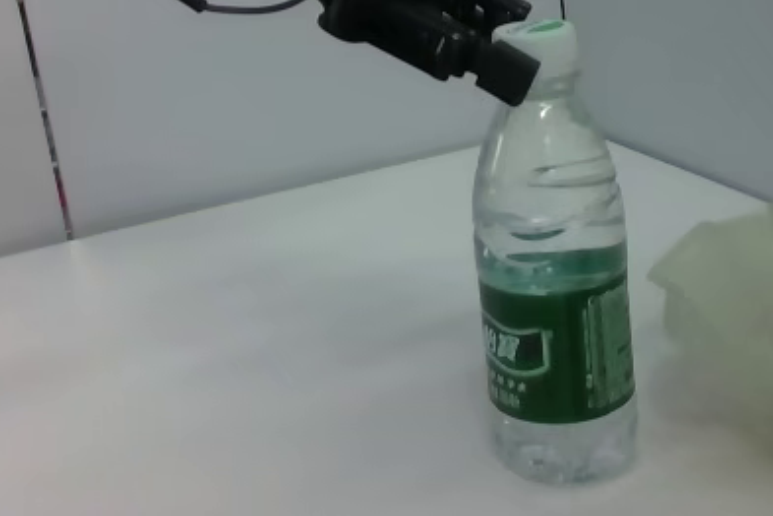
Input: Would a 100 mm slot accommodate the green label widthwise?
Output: Yes.
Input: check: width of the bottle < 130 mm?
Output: Yes.
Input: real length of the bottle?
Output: About 182 mm.
